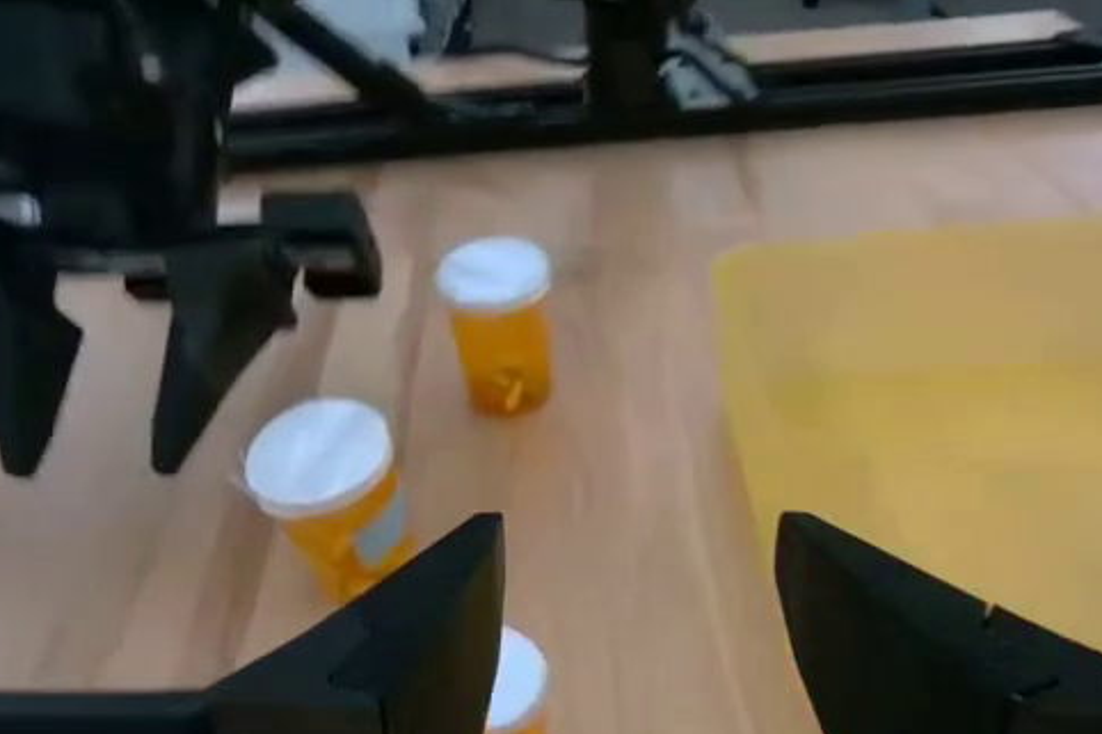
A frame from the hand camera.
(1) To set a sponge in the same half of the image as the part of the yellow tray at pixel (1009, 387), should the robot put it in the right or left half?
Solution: right
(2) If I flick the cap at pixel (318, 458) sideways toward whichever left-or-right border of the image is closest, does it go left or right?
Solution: left
